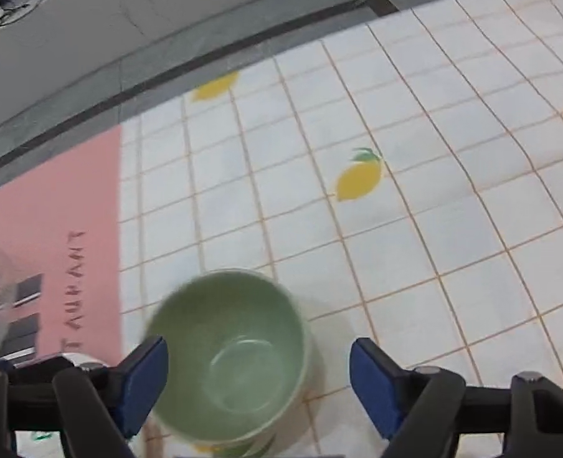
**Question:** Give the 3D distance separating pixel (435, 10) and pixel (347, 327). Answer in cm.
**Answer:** About 33.3 cm.

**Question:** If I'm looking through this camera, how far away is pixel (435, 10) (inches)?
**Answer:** About 16.4 in.

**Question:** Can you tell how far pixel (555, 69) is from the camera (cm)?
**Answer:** About 34.3 cm.

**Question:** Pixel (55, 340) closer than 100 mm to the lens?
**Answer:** No.

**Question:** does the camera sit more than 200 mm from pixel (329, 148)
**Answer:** Yes.

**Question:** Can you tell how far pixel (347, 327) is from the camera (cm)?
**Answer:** About 28.1 cm.

